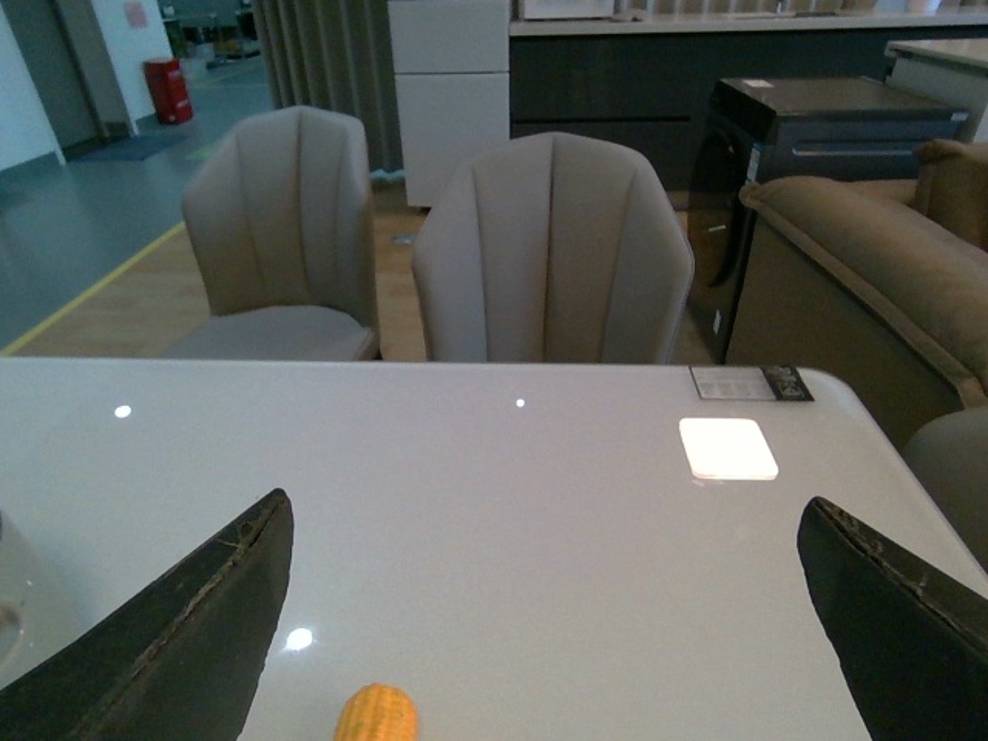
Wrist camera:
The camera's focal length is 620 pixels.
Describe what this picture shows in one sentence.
A glossy white table with a ribbed orange object on it is seen between two dark gripper fingers, with padded chairs, a brown sofa and cabinets behind it.
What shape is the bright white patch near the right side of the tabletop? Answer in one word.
Square
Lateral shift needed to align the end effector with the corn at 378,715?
Left by 0.079 m
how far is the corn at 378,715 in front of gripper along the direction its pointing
0.143 m
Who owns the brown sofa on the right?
The photo can't show who owns the sofa, so I can't tell.
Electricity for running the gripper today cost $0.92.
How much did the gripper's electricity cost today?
It cost $0.92.
